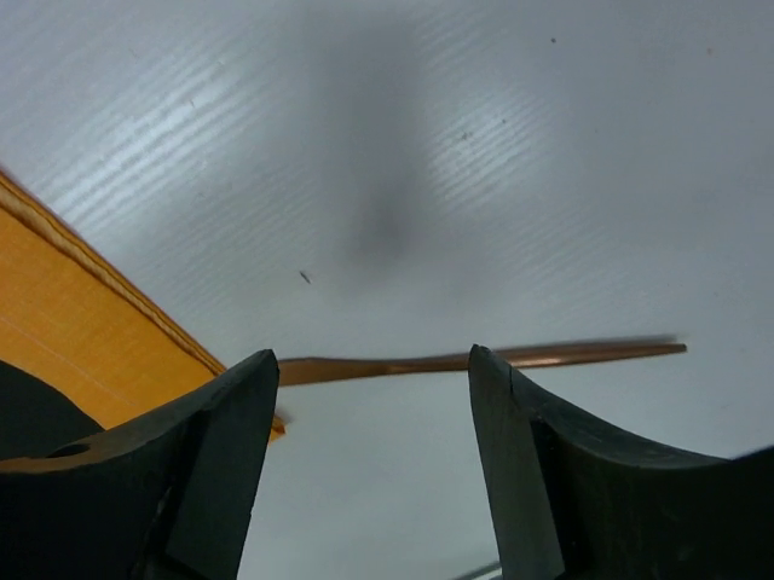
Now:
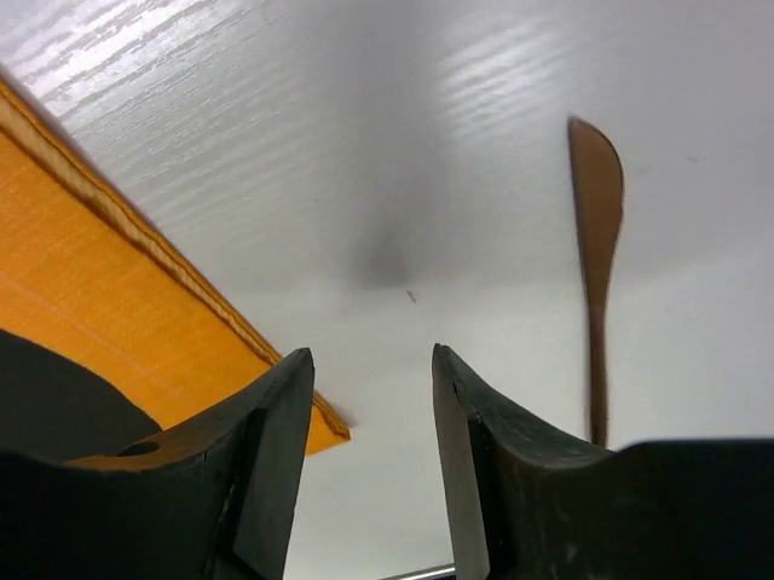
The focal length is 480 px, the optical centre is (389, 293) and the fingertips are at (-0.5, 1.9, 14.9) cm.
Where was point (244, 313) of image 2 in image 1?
[165, 309]
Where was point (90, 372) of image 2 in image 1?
[41, 381]
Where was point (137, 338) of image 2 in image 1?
[76, 342]
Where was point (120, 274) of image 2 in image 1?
[53, 280]
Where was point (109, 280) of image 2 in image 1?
[45, 287]
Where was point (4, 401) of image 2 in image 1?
out of view
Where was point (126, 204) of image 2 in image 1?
[49, 215]
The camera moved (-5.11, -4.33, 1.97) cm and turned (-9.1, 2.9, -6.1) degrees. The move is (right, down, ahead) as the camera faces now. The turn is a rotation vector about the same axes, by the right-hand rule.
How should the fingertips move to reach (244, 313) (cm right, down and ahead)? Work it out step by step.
Match in image 1: (165, 309)
Lens distortion: small
With the camera's turn undone = (165, 309) rotated by (9.1, -2.9, 6.1) degrees = (136, 206)
Disparity in x = 136 - 244 = -108 px
Pixels from centre = 136 - 389 = -253 px
Depth = (focal length * move right - pixels from centre * move ahead) / disparity = (480 * (-5.11) - (-253) * 1.97) / (-108) = (-2452.8 - (-498.41)) / (-108) = -1954.39 / (-108) = 18.1 cm
Right of the camera = (x - centre x) * depth / focal length = (244 - 389) * 18.1 / 480 = -5.5 cm
Down from the camera = (y - centre y) * depth / focal length = (313 - 293) * 18.1 / 480 = 0.8 cm
From the fingertips = (right, down, depth) - fingertips = (-5.5, 0.8, 18.1) - (-0.5, 1.9, 14.9) = (-5.0, -1.1, 3.2) cm
Would closing now pinch that exact spot? no
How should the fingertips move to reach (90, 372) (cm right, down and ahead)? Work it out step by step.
Match in image 1: (41, 381)
Lens distortion: small
With the camera's turn undone = (41, 381) rotated by (9.1, -2.9, 6.1) degrees = (3, 266)
Disparity in y = 266 - 372 = -106 px
Pixels from centre = 266 - 293 = -27 px
Depth = (focal length * move down - pixels from centre * move ahead) / disparity = (480 * (-4.33) - (-27) * 1.97) / (-106) = (-2078.4 - (-53.19)) / (-106) = -2025.21 / (-106) = 19.1 cm
Right of the camera = (x - centre x) * depth / focal length = (90 - 389) * 19.1 / 480 = -11.9 cm
Down from the camera = (y - centre y) * depth / focal length = (372 - 293) * 19.1 / 480 = 3.1 cm
From the fingertips = (right, down, depth) - fingertips = (-11.9, 3.1, 19.1) - (-0.5, 1.9, 14.9) = (-11.4, 1.2, 4.2) cm
Would closing now pinch that exact spot? no
